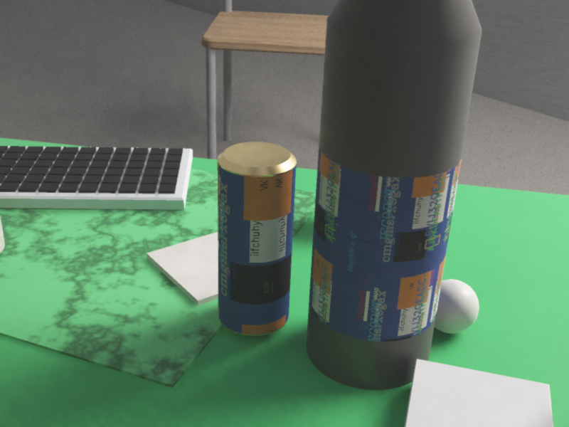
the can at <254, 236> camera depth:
18.8 inches
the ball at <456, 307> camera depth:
20.2 inches
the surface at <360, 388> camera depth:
18.8 inches
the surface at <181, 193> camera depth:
27.4 inches
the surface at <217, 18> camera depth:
90.5 inches
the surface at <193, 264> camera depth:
23.5 inches
